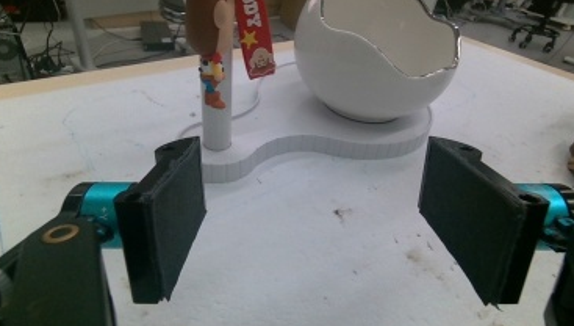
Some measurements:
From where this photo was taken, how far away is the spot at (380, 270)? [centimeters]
19 cm

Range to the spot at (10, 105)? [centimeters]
27 cm

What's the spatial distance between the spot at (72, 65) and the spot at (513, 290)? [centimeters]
196 cm

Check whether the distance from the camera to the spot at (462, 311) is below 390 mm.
yep

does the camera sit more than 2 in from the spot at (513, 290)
yep

